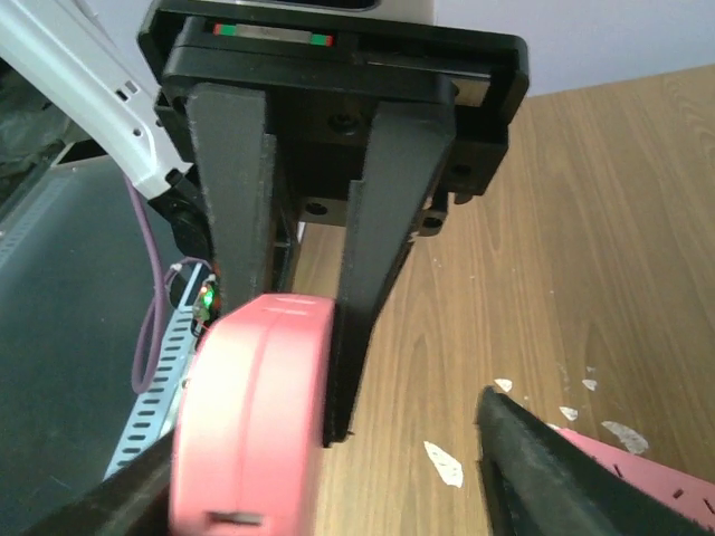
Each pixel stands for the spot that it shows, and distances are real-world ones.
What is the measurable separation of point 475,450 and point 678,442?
0.126 metres

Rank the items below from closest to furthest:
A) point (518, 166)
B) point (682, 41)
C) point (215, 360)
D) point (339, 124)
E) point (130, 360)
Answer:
point (215, 360), point (339, 124), point (130, 360), point (518, 166), point (682, 41)

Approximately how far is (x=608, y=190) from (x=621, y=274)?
0.332ft

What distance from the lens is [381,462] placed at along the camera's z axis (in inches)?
12.38

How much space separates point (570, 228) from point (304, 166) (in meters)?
0.334

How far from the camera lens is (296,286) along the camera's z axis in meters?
0.446

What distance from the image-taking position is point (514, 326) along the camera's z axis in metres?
0.353

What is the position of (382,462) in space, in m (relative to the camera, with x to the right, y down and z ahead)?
(0.017, 0.139, 0.314)

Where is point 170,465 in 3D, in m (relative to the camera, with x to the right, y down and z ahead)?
(-0.027, 0.028, 0.062)

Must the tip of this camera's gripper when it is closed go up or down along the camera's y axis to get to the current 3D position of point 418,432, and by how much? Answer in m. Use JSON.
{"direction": "down", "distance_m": 0.087}

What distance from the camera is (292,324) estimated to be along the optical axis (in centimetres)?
6.8

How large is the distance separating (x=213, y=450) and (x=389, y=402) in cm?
30.0

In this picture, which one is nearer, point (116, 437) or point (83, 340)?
point (116, 437)

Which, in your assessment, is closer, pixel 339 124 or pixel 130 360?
pixel 339 124

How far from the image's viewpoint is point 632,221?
15.16 inches

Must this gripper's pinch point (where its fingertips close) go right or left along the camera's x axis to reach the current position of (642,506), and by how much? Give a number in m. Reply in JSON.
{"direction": "right", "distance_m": 0.034}

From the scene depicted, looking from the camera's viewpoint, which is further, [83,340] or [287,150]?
[83,340]

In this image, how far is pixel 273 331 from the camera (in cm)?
6.5

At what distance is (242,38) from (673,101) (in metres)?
0.529

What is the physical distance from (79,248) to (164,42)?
585 millimetres

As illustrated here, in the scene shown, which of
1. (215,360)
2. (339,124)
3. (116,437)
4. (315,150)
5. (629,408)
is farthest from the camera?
(116,437)

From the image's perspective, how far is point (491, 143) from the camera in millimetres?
121

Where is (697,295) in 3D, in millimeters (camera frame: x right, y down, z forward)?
(257, 19, 329)

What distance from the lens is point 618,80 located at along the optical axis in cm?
55.2

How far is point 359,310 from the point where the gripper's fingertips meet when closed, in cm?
2.4

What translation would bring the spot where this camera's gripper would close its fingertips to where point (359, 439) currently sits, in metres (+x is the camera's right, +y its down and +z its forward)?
(-0.001, 0.095, 0.234)

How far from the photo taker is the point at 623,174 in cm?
42.2
